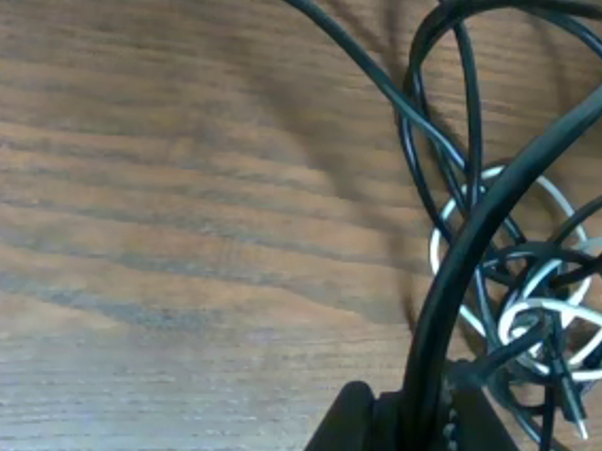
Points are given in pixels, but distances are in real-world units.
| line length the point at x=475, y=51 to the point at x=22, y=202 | 18.8 centimeters. |
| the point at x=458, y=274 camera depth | 9.4 centimeters. |
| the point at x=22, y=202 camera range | 25.5 centimeters. |
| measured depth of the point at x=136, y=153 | 26.3 centimeters. |
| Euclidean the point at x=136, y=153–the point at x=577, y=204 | 18.8 centimeters. |
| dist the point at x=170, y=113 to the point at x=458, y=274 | 19.1 centimeters. |
